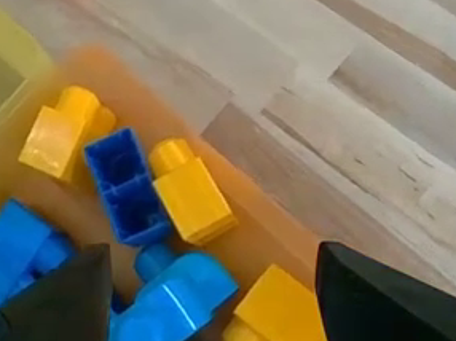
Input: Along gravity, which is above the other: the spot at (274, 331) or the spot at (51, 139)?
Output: The spot at (51, 139).
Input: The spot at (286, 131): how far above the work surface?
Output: ~0.0 inches.
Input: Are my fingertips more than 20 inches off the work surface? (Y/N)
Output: N.
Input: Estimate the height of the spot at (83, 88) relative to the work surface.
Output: ~1.8 inches.
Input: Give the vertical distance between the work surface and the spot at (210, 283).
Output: ~1.4 inches.
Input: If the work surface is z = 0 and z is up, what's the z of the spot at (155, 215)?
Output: ~1.9 inches.
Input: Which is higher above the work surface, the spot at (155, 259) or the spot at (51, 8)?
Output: The spot at (155, 259).
